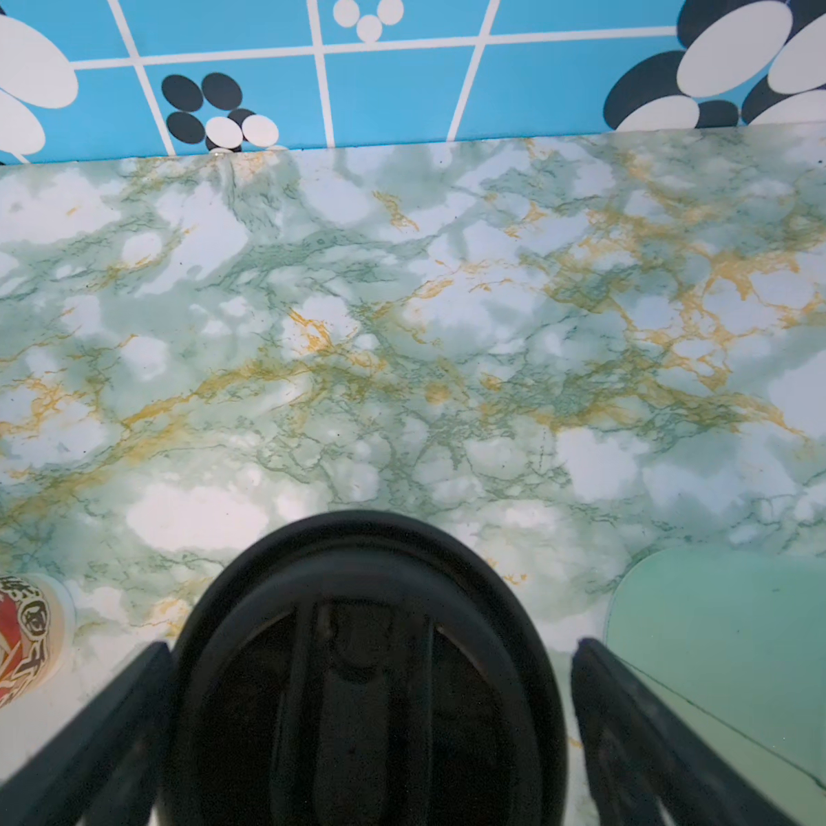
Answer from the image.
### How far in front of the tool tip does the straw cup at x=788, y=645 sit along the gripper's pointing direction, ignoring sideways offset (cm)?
3.7 centimeters

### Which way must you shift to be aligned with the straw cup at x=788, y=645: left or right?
Right

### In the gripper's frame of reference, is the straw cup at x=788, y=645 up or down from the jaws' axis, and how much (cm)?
Down by 4.1 centimeters

